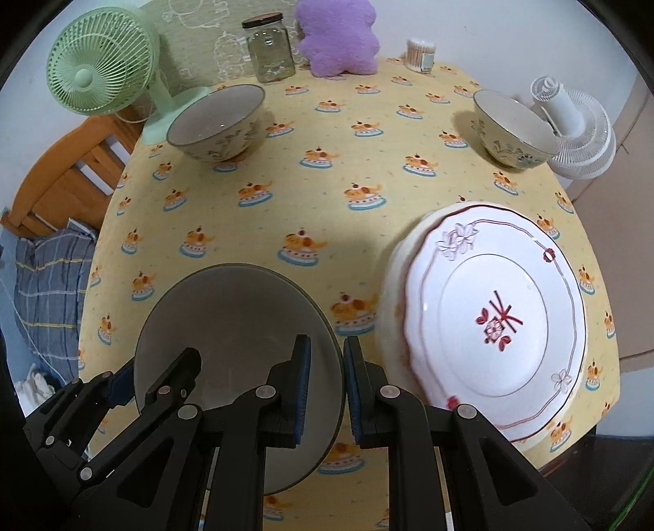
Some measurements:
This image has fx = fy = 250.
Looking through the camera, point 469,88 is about 12.3 inches away.
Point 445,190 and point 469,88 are 12.4 inches apart.
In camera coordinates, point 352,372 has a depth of 3.7 inches.
